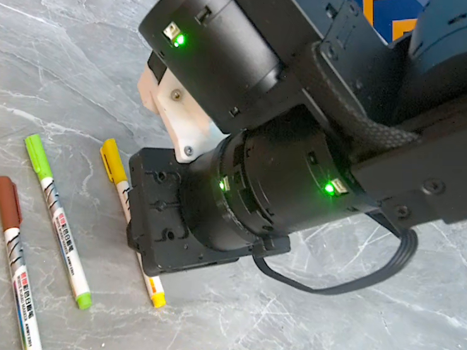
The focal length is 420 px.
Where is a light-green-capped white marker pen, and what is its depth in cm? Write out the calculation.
Pixel: (56, 220)
Opposite edges: (31, 135), (87, 308)
Span in pixels = √((87 − 31)² + (308 − 135)²) = 182 px
True span ≈ 13.8 cm
Distance = focal length × true span ÷ span in pixels = 420 × 13.8 ÷ 182 = 31.8 cm
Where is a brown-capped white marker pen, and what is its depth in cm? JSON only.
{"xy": [19, 271], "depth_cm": 28.3}
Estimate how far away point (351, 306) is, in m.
0.368
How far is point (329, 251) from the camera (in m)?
0.393
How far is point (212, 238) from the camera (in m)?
0.235
